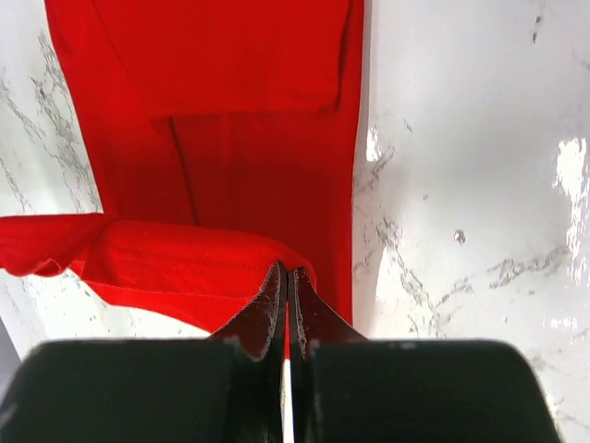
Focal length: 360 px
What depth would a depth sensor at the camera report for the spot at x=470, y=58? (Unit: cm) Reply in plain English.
15.8 cm or so.
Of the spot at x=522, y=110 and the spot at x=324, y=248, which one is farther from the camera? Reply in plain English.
The farther one is the spot at x=324, y=248.
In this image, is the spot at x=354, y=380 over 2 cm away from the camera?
yes
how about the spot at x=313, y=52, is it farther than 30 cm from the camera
no
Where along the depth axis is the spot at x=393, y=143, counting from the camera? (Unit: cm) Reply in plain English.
I'd estimate 18.8 cm.
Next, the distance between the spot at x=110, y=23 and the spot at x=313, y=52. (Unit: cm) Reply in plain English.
Roughly 16.0 cm in a straight line.
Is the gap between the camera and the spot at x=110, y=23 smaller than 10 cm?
no
